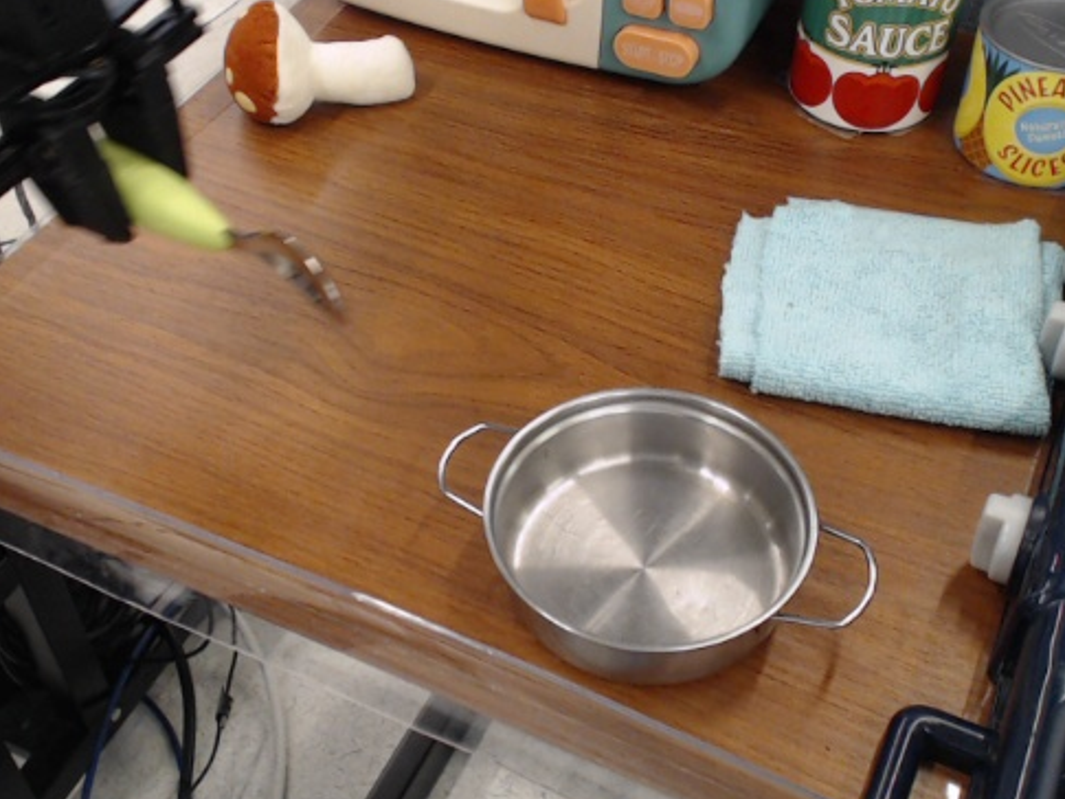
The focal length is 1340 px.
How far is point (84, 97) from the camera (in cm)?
41.2
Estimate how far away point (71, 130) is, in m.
0.40
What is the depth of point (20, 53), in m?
0.39
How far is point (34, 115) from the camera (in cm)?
39.7
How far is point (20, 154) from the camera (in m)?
0.40
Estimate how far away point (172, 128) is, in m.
0.44
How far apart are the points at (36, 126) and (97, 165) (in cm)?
2.3
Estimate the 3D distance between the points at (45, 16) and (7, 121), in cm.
3.8
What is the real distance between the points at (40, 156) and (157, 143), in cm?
4.3
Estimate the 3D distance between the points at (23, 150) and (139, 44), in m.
0.05
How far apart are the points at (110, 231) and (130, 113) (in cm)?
4.1
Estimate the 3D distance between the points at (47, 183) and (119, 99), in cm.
3.6
